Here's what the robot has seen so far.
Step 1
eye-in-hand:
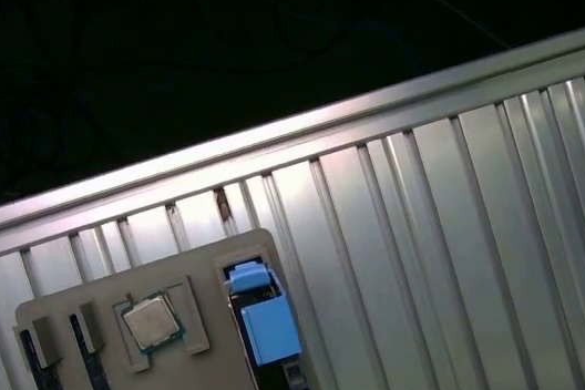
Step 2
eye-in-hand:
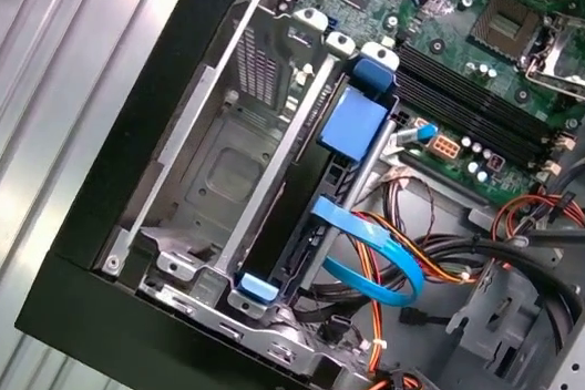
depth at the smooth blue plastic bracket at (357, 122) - 0.19 meters
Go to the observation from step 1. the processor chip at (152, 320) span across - 0.03 meters
